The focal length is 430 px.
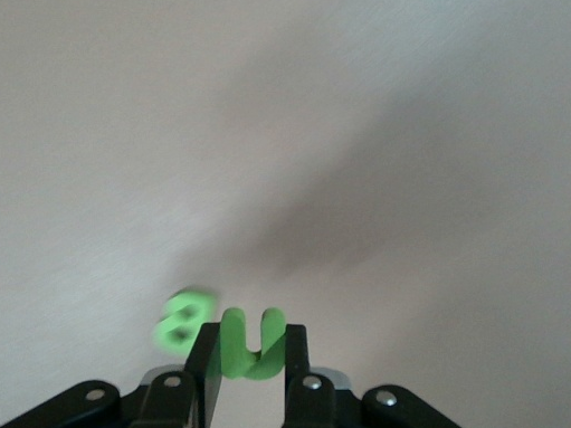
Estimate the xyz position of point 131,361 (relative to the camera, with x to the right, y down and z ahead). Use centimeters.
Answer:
(-8.1, 7.7, 22.8)

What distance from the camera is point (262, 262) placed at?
0.227 meters

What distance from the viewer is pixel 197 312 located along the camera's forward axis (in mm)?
224

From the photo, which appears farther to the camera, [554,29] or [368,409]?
[554,29]

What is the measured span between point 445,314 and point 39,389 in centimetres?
21.8

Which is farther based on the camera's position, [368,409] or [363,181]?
[363,181]

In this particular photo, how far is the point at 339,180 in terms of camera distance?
0.225m

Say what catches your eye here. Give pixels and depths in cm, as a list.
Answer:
- green u-shaped letter [235,352]: 15.4 cm

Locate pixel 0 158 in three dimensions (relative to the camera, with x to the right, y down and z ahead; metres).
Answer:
(-0.145, -0.028, 0.215)

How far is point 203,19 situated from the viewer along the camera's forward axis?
0.702ft

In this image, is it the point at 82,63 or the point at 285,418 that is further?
the point at 82,63

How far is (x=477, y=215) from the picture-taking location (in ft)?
0.758

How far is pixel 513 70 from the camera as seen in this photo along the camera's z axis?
0.737 feet

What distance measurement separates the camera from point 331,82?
0.723ft

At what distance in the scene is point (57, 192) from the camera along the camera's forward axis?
21.8cm

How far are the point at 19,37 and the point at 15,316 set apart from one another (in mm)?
142

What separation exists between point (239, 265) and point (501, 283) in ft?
0.462

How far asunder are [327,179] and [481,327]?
0.116m
